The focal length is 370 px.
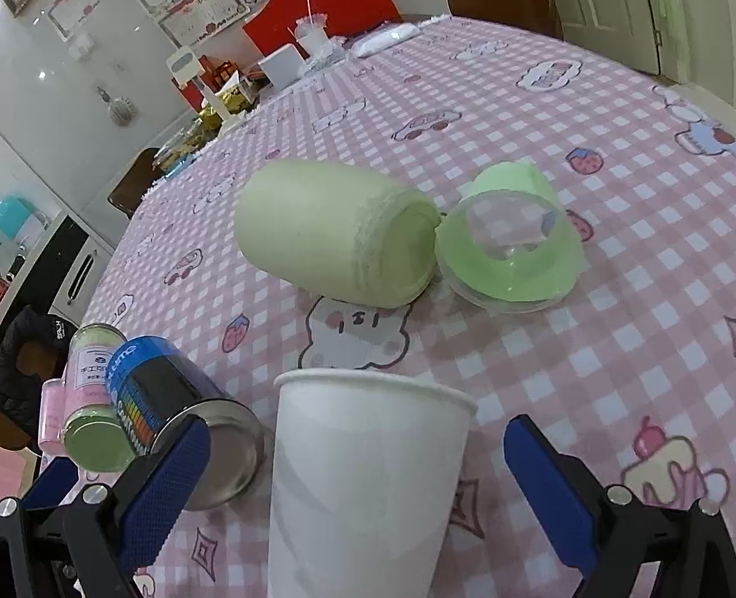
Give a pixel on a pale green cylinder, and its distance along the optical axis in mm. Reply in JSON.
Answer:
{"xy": [334, 237], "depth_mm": 163}

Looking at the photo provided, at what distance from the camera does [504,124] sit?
0.265m

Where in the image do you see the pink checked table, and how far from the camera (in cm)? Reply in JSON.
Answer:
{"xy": [626, 124], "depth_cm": 20.4}

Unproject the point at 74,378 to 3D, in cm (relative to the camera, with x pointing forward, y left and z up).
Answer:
(21.6, 22.9, -6.0)

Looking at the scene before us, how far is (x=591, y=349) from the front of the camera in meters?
0.138

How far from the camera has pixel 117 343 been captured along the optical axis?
27.8cm

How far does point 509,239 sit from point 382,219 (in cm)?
6.8

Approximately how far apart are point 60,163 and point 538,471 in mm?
1726

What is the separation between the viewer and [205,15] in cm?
85.3

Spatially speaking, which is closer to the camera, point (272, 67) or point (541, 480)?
point (541, 480)

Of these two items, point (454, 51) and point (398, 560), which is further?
point (454, 51)

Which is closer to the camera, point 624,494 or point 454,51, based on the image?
point 624,494

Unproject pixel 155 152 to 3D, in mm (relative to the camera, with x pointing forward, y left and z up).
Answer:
(995, 688, 488)

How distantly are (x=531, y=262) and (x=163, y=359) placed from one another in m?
0.204

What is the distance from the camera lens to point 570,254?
142 millimetres

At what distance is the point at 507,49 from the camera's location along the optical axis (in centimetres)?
36.7

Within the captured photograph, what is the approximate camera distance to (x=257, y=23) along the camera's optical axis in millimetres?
796

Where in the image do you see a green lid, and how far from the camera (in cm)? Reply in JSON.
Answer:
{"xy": [510, 243], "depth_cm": 17.5}

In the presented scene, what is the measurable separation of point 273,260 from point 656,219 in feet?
0.721

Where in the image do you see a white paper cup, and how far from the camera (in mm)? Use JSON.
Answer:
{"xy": [364, 499], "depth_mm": 88}

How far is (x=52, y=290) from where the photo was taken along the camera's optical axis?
982mm
